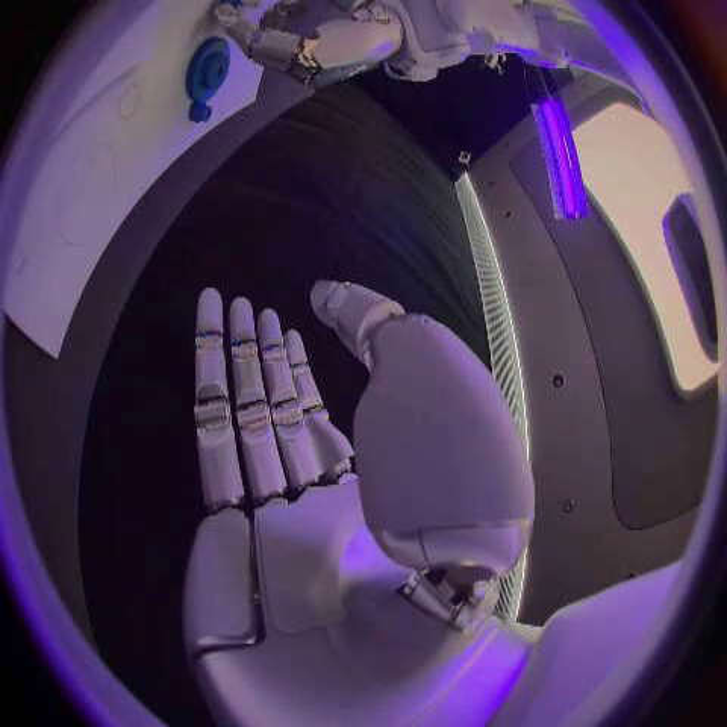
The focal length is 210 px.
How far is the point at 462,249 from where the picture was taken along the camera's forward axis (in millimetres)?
1800

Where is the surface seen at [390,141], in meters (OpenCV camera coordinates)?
(0.283, -1.582, 1.408)

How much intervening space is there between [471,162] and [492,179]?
0.415 meters

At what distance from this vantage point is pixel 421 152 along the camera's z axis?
5.821ft

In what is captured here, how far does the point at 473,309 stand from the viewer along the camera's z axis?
1.644m

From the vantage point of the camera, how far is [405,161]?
1.475 meters

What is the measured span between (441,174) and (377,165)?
4.420 feet

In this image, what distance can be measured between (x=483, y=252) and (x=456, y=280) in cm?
74.1

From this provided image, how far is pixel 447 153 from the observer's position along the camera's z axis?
188.9 centimetres

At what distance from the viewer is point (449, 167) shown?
2046mm

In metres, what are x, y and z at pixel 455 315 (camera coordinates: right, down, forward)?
(0.712, -0.271, 1.391)

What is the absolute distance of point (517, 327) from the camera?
1.468 metres

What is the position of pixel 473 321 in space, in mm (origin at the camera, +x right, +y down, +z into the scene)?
(992, -276, 1588)

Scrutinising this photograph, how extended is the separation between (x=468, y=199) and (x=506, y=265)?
1000 mm

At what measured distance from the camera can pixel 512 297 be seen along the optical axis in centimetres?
152.6

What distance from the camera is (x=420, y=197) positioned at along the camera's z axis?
146.6cm

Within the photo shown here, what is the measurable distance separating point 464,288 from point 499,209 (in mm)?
1007

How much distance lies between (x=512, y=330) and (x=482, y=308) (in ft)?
1.293
